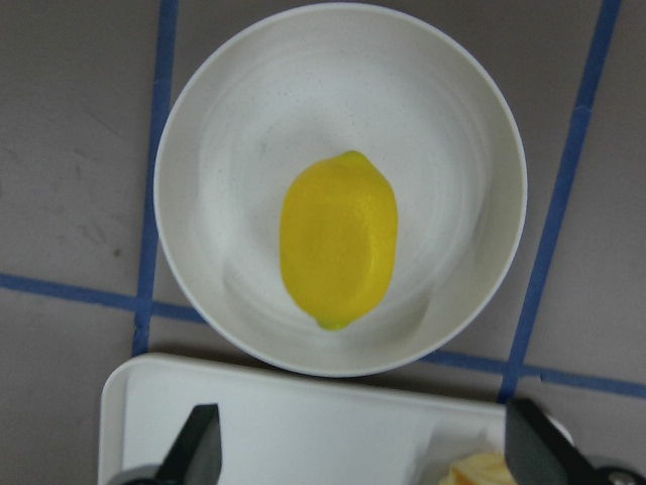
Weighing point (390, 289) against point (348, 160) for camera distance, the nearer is point (348, 160).
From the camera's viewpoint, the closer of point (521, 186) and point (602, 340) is point (521, 186).
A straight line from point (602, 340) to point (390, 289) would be 14 cm long.
